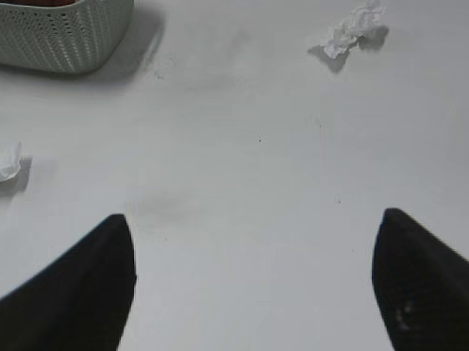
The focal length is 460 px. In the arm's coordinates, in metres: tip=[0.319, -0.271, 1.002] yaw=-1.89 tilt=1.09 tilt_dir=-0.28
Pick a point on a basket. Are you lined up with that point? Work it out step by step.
Basket: pixel (52, 33)
Where the gripper would land if lowered vertically: below the image
Gap right in the image ≈ -0.181 m
Gap up in the image ≈ 0.279 m
Image right, in the arm's axes = (cos(yaw), sin(yaw)) = (cos(-1.89), sin(-1.89)) = (-0.314, -0.949)
Image up, in the arm's axes = (-sin(yaw), cos(yaw)) = (0.949, -0.314)
Move = gap right × image right + gap up × image up = -0.181 × (-0.314, -0.949) + 0.279 × (0.949, -0.314) = (0.322, 0.084) m
Goal = tip + move = (0.319, -0.271) + (0.322, 0.084) = (0.641, -0.187) m
Length of the move = √(0.322² + 0.084²) = 0.333 m
Lined up (within 0.02 m)? 0.333 ≥ 0.02, so no
